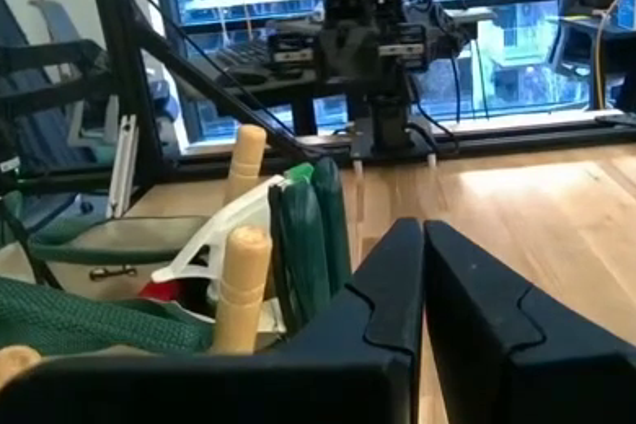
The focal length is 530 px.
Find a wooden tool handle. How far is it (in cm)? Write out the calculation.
Pixel: (247, 260)
Endpoints: (221, 287), (263, 294)
Apparent size = √((263 - 221)² + (294 - 287)²) = 43 px
Actual size ≈ 1.7 cm
Distance from the camera = focal length · actual size / apparent size = 530 · 1.7 / 43 = 21.0 cm
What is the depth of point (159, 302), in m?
0.228
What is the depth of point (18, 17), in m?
3.050
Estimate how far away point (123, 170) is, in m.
0.720
